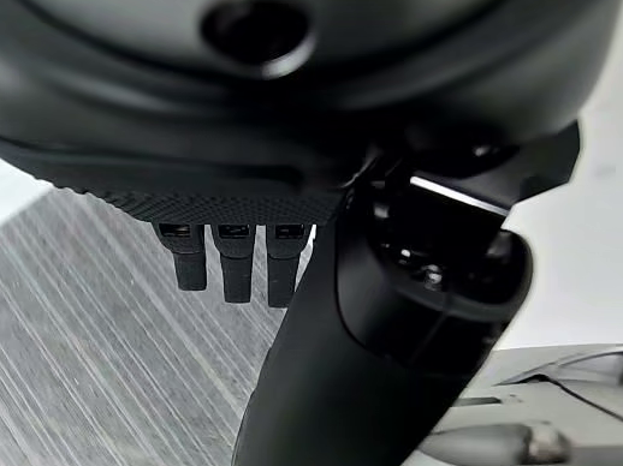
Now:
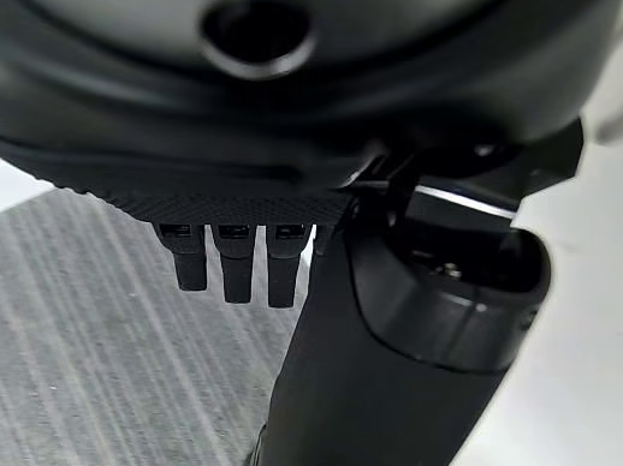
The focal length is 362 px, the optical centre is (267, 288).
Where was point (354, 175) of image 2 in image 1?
on the gripper
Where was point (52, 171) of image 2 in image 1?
on the gripper
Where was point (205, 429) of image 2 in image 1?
[222, 394]
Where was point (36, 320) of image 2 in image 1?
[49, 322]
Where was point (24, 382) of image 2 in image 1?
[50, 381]
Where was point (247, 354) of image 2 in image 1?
[249, 319]
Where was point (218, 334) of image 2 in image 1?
[219, 305]
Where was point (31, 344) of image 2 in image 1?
[49, 344]
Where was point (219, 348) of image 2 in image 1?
[222, 318]
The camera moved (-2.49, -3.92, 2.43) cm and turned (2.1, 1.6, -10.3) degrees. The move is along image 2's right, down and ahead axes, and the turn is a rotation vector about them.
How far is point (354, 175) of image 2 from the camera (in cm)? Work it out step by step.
Match in image 1: it moves with the camera, so can't triangulate
Depth by eye ≈ 6.2 cm
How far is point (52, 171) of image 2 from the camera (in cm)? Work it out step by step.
Match in image 1: it moves with the camera, so can't triangulate
Depth by eye ≈ 6.3 cm
